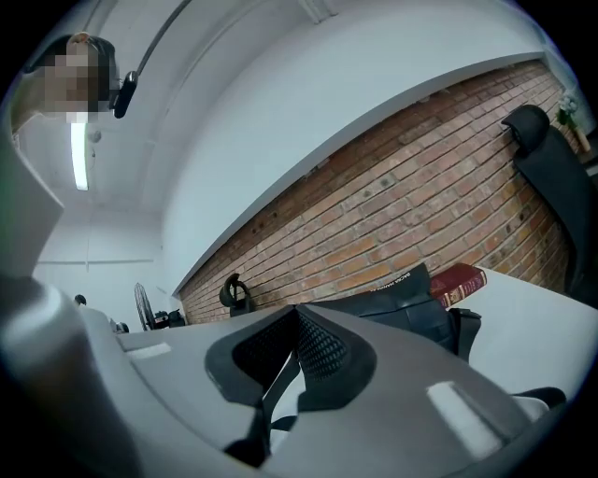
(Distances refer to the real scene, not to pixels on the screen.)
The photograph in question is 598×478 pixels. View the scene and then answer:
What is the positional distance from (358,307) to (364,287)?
333 mm

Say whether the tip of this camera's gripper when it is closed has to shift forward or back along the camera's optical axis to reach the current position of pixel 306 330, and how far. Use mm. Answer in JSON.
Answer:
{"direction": "back", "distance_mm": 18}

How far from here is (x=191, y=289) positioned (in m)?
1.512

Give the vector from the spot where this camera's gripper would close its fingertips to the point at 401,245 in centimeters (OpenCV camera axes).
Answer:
(38.5, -2.2, 34.5)

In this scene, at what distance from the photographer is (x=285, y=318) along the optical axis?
0.092m

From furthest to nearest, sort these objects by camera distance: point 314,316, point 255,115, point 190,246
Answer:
point 190,246
point 255,115
point 314,316

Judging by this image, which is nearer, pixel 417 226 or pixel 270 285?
pixel 417 226

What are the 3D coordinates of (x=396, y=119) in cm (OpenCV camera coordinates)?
(42.7, -50.9, 43.2)

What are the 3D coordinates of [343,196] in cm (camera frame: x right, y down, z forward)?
(19.0, -17.0, 57.1)

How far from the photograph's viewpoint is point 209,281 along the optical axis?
46.65 inches

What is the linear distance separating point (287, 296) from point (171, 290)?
2.234 meters

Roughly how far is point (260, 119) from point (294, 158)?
16.36 inches

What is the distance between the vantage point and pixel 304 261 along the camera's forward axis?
2.176 feet

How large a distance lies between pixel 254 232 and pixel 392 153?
0.821m

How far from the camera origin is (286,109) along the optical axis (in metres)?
0.560

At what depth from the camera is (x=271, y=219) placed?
0.777 m

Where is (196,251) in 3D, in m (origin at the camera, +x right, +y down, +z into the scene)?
(-0.851, 0.126, 1.025)

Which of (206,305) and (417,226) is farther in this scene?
(206,305)

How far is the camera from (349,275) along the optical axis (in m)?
0.549

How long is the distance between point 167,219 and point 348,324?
2.646m

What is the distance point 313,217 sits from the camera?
25.30 inches

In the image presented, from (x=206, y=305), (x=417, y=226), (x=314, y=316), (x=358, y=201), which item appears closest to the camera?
(x=314, y=316)

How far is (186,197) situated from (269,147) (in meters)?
1.169

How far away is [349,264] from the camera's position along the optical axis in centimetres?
55.2

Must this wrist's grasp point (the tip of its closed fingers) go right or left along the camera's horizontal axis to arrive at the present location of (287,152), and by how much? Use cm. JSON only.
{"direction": "left", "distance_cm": 4.2}

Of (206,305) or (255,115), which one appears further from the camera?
(206,305)

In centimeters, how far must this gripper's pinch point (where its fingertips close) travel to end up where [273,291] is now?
71.8
